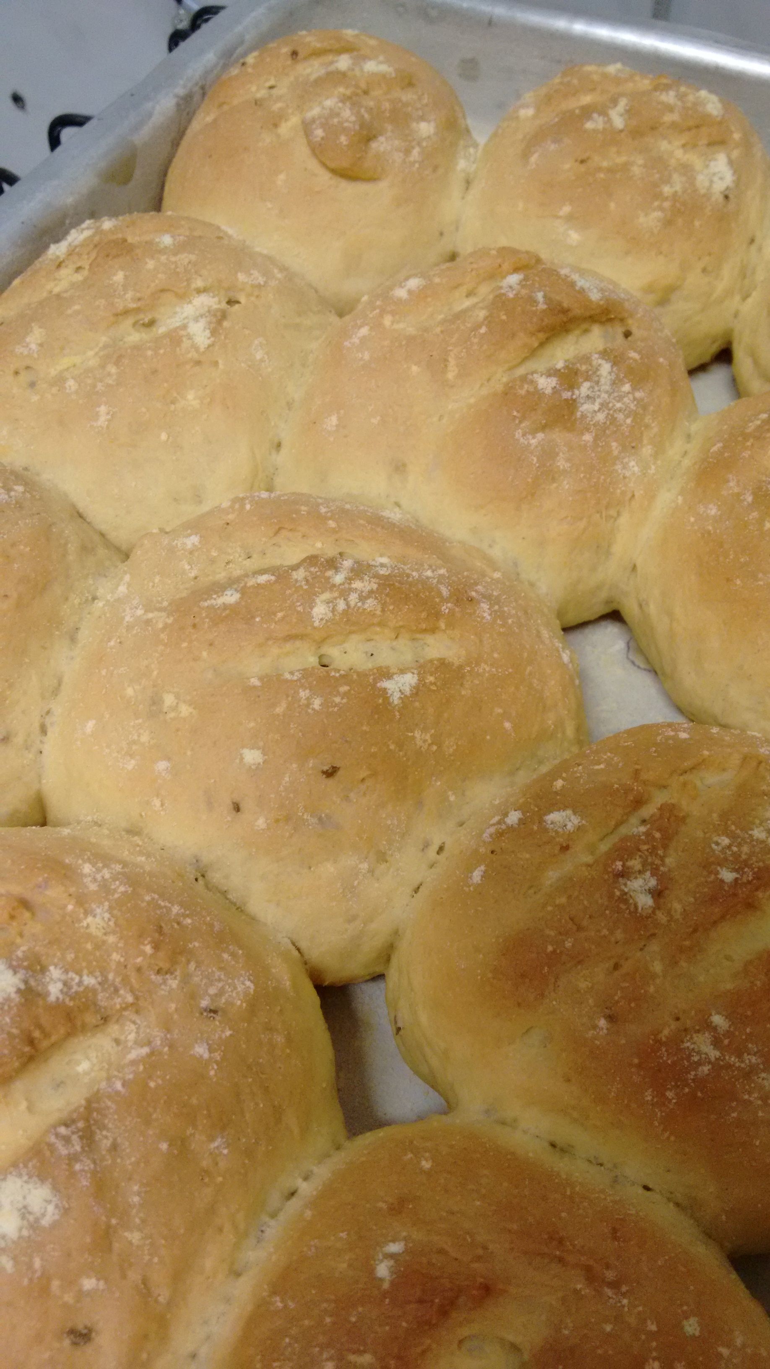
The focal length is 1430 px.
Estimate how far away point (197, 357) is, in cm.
32.1
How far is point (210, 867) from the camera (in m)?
0.264
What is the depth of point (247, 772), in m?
0.261
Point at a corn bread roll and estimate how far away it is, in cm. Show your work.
Position in the image: (308, 712)
Edges: (50, 729), (576, 691)
Apparent span = sqrt((576 - 50)^2 + (729 - 691)^2) = 527 px
Real span: about 10.0 cm
Distance = focal length * real span / apparent span = 1430 * 10.0 / 527 = 27.1 cm
